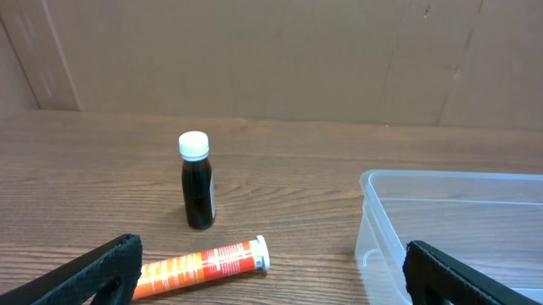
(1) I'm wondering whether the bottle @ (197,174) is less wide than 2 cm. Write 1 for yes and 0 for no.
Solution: 0
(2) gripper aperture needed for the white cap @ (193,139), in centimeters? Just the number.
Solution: 2.9
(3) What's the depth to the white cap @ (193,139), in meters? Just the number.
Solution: 0.285
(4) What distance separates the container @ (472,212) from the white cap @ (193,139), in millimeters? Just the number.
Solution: 307
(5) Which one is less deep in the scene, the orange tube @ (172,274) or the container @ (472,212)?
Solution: orange tube
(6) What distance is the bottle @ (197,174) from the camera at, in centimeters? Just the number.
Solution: 29.0
